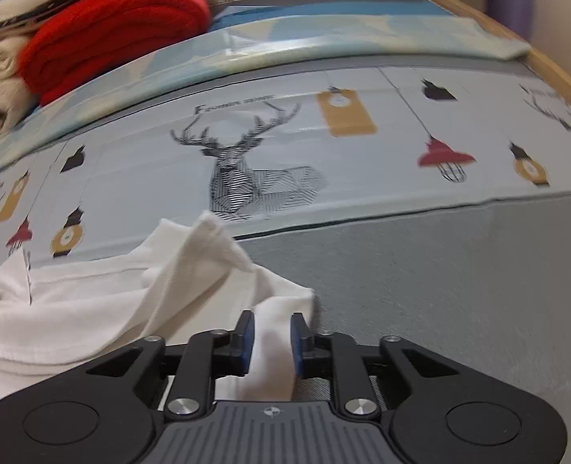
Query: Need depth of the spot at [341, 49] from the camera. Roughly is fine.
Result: I'd estimate 19 inches.
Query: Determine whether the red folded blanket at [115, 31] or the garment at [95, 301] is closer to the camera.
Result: That's the garment.
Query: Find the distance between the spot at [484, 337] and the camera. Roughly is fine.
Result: About 8 inches from the camera.
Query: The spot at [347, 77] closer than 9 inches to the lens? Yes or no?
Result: No
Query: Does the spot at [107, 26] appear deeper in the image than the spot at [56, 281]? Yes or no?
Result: Yes
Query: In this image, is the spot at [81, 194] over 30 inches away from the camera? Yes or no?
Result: No
